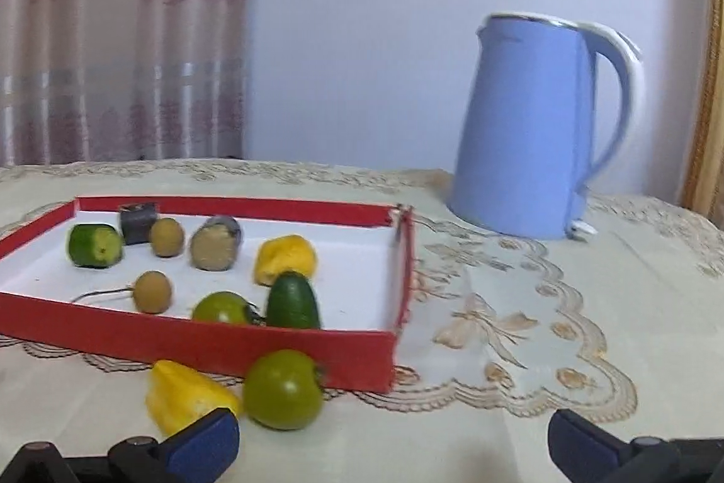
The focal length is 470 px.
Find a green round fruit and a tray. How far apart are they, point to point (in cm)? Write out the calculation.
Green round fruit: pixel (282, 397), depth ≈ 18.7 cm
Tray: pixel (21, 283), depth ≈ 28.1 cm
Gap across the image ≈ 25.0 cm
Depth gap = 28.1 − 18.7 = 9.4 cm
Distance = √(gap across the image² + depth gap²) = √(25.0² + 9.4²) = 26.7 cm
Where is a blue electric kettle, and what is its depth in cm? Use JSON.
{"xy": [524, 161], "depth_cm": 44.3}
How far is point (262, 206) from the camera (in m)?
0.378
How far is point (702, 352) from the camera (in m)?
0.285
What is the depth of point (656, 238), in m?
0.514
